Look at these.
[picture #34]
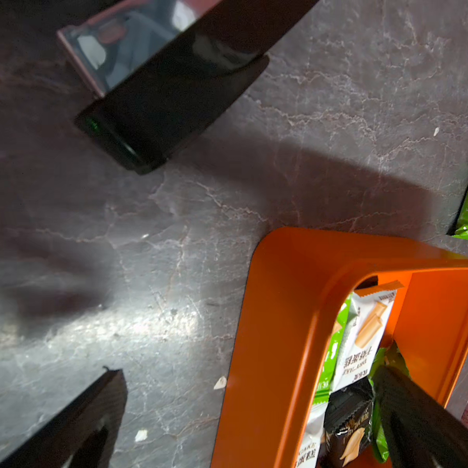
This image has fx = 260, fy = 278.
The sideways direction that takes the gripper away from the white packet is left.
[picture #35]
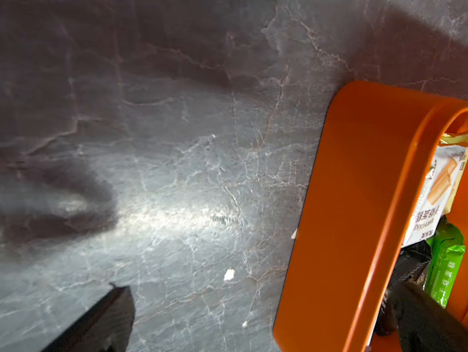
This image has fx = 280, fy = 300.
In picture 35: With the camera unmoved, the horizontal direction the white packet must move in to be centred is left.
